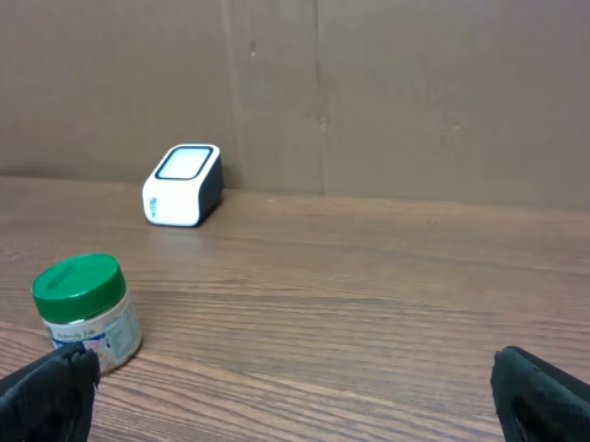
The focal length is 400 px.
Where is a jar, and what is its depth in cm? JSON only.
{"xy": [80, 295], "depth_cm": 29.7}
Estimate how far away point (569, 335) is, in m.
0.34
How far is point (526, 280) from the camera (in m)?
0.41
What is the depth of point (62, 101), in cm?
74.7
